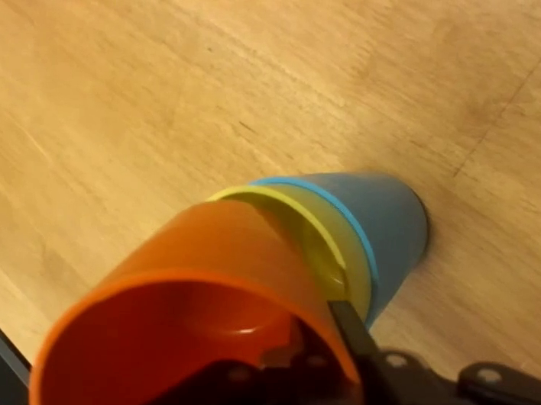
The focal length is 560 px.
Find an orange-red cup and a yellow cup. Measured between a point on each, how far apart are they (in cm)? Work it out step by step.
Orange-red cup: pixel (205, 299), depth ≈ 20.6 cm
Yellow cup: pixel (317, 229), depth ≈ 19.1 cm
Offset in the image plane ≈ 4.6 cm
Depth offset = 20.6 − 19.1 = 1.5 cm
Straight-line distance = √(offset in the image plane² + depth offset²) = √(4.6² + 1.5²) = 4.8 cm
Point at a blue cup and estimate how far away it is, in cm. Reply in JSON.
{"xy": [374, 200], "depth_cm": 22.4}
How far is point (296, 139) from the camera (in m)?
0.29
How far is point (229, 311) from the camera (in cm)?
20.6
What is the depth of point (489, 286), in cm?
25.6
